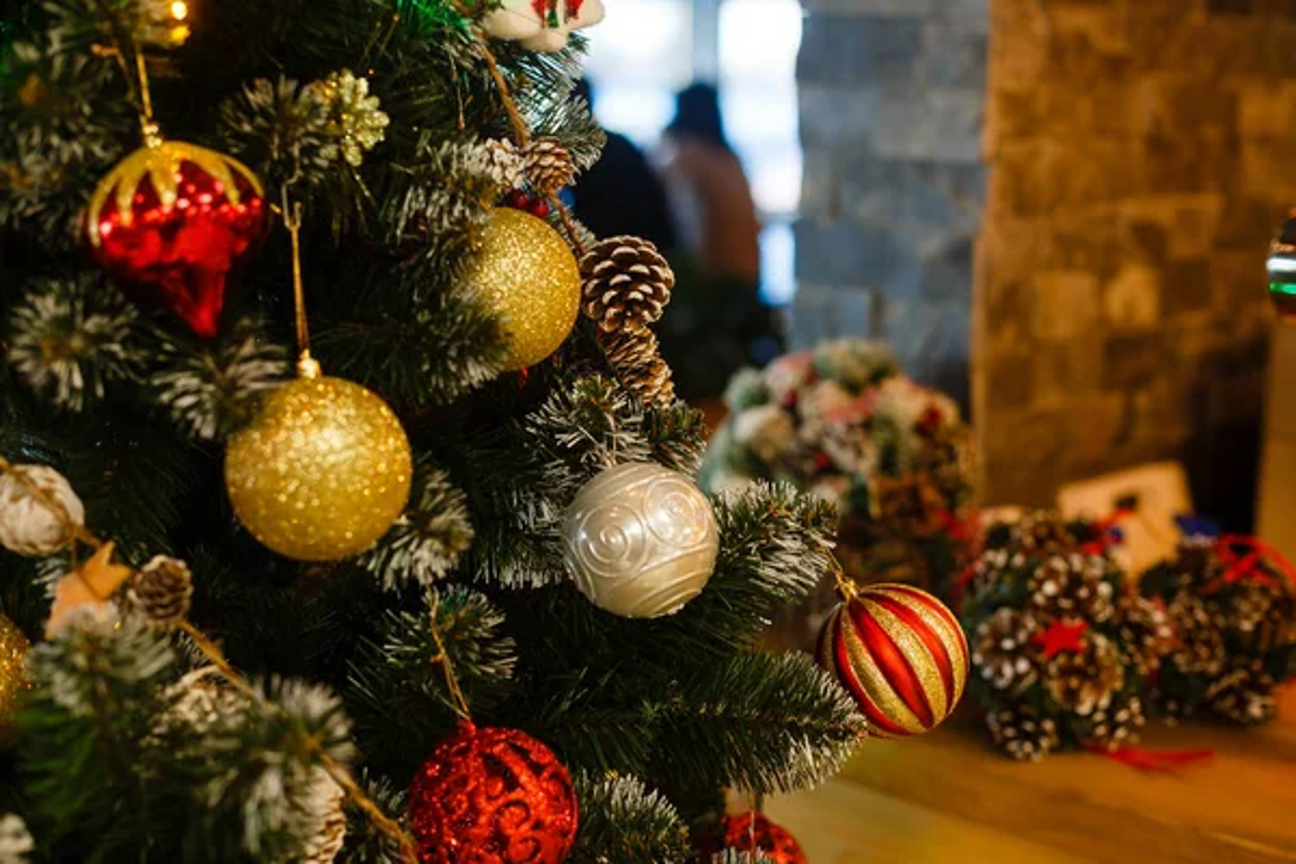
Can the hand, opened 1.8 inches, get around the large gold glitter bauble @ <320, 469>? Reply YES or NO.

NO

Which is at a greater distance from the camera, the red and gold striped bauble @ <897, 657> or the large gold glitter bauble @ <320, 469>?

The red and gold striped bauble.

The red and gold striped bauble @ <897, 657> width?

Somewhere near 2.6 inches.

